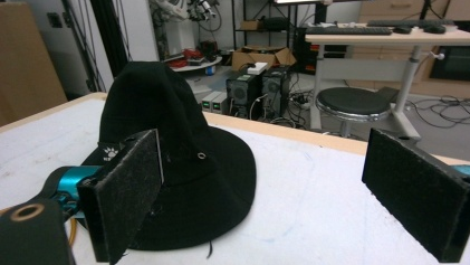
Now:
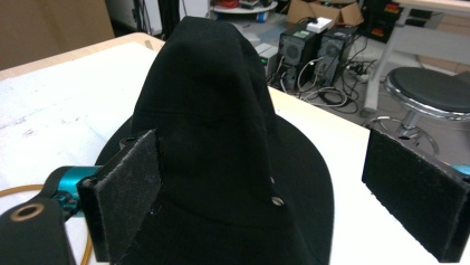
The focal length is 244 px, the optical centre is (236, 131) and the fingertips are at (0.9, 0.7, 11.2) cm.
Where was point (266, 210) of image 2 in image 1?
[196, 166]
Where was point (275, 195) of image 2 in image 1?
[199, 151]
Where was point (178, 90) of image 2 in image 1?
[129, 102]
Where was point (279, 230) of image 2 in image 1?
[208, 178]
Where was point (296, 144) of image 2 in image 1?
[227, 139]
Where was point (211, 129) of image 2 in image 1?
[155, 125]
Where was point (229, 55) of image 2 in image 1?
[158, 75]
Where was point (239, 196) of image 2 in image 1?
[180, 164]
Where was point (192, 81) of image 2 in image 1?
[137, 94]
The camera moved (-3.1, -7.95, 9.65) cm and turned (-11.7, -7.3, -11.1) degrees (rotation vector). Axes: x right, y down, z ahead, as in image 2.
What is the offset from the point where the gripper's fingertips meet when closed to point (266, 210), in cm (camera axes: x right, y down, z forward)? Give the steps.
In image 1: (196, 166)
Lens distortion: small
With the camera's turn undone = (196, 166) rotated by (11.7, 7.3, 11.1) degrees = (226, 111)
Parallax in y = 111 - 210 = -99 px
Pixels from centre = 111 - 131 = -20 px
Depth = (focal length × move down - pixels from centre × move ahead) / parallax = (244 × (-7.95) - (-20) × 9.65) / (-99) = (-1939.8 - (-193)) / (-99) = -1746.8 / (-99) = 17.6 cm
Right of the camera = (x - centre x) × depth / focal length = (266 - 236) × 17.6 / 244 = 2.2 cm
Down from the camera = (y - centre y) × depth / focal length = (210 - 131) × 17.6 / 244 = 5.7 cm
Offset = (right, down, depth) - fingertips = (2.2, 5.7, 17.6) - (0.9, 0.7, 11.2) = (1.3, 5.0, 6.4) cm
Would the fingertips close on that exact spot? no
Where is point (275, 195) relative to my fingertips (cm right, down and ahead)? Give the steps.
In image 1: (199, 151)
Lens distortion: small
With the camera's turn undone = (199, 151) rotated by (11.7, 7.3, 11.1) degrees = (232, 97)
Parallax in y = 97 - 195 = -98 px
Pixels from centre = 97 - 131 = -34 px
Depth = (focal length × move down - pixels from centre × move ahead) / parallax = (244 × (-7.95) - (-34) × 9.65) / (-98) = (-1939.8 - (-328.1)) / (-98) = -1611.7 / (-98) = 16.4 cm
Right of the camera = (x - centre x) × depth / focal length = (275 - 236) × 16.4 / 244 = 2.6 cm
Down from the camera = (y - centre y) × depth / focal length = (195 - 131) × 16.4 / 244 = 4.3 cm
Offset = (right, down, depth) - fingertips = (2.6, 4.3, 16.4) - (0.9, 0.7, 11.2) = (1.7, 3.6, 5.2) cm
Would the fingertips close on that exact spot? no
